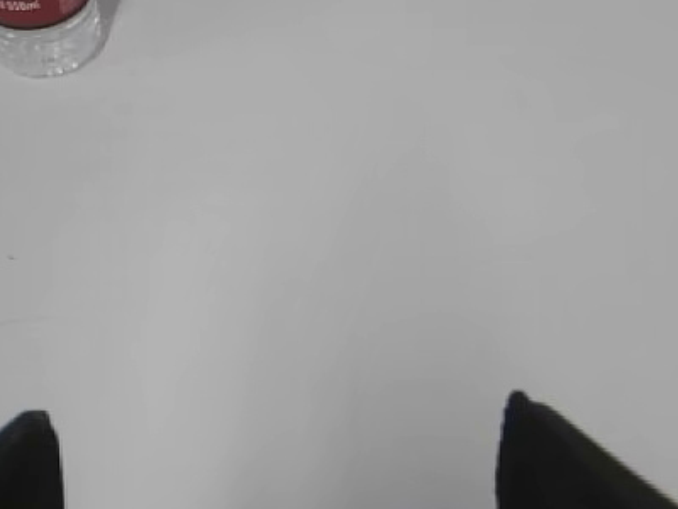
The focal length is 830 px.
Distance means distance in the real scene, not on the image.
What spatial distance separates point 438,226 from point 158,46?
19.8 centimetres

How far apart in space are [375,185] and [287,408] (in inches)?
5.20

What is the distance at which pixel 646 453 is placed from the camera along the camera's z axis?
35.1 centimetres

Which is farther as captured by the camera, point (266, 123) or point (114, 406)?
point (266, 123)

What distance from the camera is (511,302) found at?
39.1 cm

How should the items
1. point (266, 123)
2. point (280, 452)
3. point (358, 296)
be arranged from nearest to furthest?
point (280, 452)
point (358, 296)
point (266, 123)

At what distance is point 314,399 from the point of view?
357mm

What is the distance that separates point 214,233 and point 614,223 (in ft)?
0.65

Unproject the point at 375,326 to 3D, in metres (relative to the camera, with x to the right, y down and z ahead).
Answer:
(0.017, 0.033, 0.380)

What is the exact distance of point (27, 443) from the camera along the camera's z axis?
104 millimetres

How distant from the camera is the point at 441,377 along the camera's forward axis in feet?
1.20

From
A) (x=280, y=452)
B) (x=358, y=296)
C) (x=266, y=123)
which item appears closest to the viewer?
(x=280, y=452)

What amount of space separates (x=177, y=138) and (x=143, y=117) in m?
0.03

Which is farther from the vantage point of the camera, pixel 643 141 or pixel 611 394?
pixel 643 141

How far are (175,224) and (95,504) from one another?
14.3cm

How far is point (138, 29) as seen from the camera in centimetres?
48.9

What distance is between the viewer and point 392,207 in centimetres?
42.1

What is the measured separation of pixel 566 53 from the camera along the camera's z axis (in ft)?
1.62

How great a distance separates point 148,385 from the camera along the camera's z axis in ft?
1.17

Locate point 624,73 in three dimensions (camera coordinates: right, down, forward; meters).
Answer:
(0.160, -0.101, 0.485)

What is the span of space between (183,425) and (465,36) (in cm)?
28.6

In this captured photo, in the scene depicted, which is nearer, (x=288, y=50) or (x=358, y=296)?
(x=358, y=296)

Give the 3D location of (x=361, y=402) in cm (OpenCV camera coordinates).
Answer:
(1.0, 6.4, 35.7)
